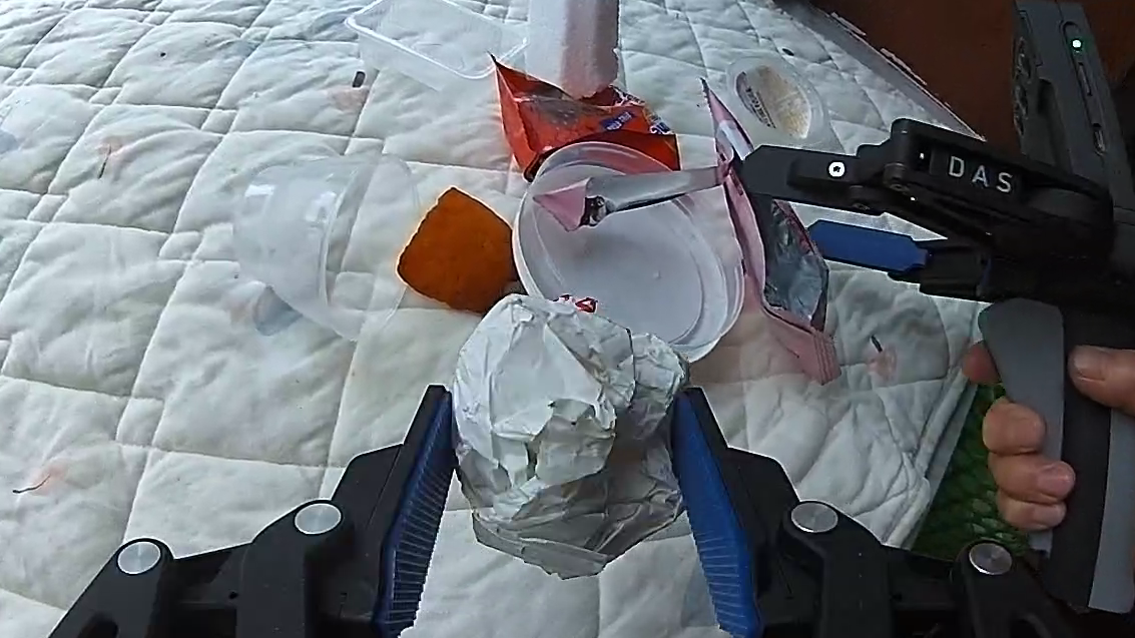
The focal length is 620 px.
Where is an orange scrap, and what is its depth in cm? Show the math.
Location: (457, 249)
Edges: (418, 228), (513, 287)
Span in the image = √((513 - 418)² + (287 - 228)²) = 112 px
Real span ≈ 4.4 cm
Depth = focal length · real span / span in the image = 620 · 4.4 / 112 = 24.4 cm
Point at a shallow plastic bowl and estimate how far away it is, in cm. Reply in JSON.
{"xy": [622, 259], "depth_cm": 25.9}
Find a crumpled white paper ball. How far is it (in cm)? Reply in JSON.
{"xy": [567, 440], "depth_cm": 10.2}
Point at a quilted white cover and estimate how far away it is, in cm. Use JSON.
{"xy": [61, 289], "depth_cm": 18.6}
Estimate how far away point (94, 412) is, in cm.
16.6
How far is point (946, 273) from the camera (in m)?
0.231
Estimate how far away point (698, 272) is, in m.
0.272
